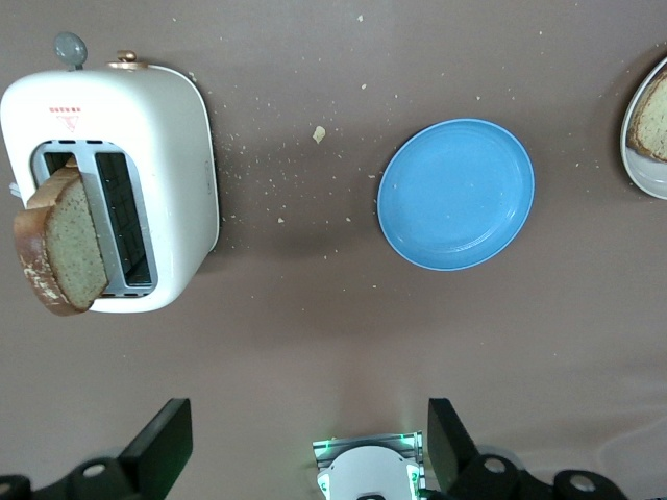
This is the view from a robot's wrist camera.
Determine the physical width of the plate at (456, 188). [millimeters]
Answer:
around 199 millimeters
